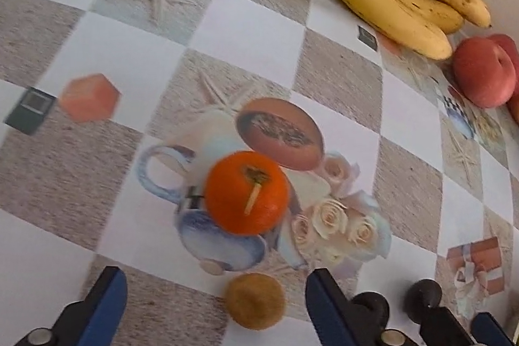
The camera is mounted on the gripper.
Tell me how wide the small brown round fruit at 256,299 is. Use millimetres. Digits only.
27
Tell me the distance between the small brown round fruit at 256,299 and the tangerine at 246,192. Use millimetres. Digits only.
44
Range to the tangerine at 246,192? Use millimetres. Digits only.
127
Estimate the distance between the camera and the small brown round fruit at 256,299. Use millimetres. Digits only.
127
